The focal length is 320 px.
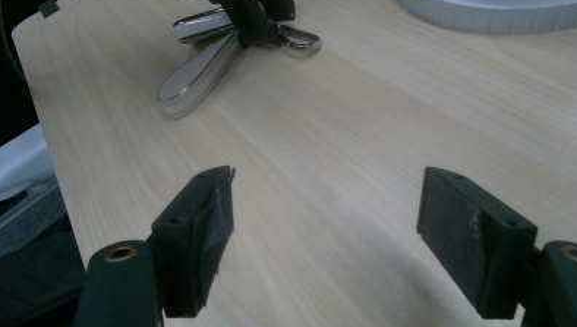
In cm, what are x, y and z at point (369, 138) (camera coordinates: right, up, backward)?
(4.3, 1.3, -16.6)

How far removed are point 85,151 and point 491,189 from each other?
249 mm

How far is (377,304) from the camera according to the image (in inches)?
4.89

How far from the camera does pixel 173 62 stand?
25.6 centimetres

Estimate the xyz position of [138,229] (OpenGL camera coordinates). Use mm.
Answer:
(-83, -37, -177)

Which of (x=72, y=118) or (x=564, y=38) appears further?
(x=72, y=118)

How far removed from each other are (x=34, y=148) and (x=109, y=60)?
3.857 feet

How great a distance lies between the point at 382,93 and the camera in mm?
180

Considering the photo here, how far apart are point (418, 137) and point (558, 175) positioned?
59 millimetres

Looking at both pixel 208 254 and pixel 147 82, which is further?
pixel 147 82

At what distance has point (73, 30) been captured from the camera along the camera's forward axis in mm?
338

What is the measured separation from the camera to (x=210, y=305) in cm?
14.3

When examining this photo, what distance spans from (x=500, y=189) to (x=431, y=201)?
2.51 inches

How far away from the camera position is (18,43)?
0.357 m

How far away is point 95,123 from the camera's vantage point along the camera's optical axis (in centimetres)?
24.1

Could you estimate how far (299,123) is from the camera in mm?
185

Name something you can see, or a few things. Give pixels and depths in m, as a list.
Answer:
- fob (202, 27): 0.242 m
